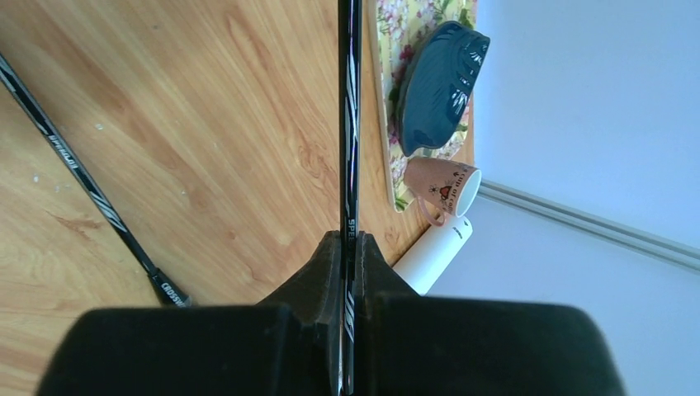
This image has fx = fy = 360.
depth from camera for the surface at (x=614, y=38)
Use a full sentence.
The distance between the lens and the surface at (x=614, y=38) is 0.435 m.

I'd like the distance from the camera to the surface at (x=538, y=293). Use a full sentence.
Seen from the camera, the surface at (x=538, y=293) lies at a depth of 0.642 m.

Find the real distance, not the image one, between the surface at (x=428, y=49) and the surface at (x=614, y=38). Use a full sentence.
The 3D distance between the surface at (x=428, y=49) and the surface at (x=614, y=38) comes to 0.254 m.

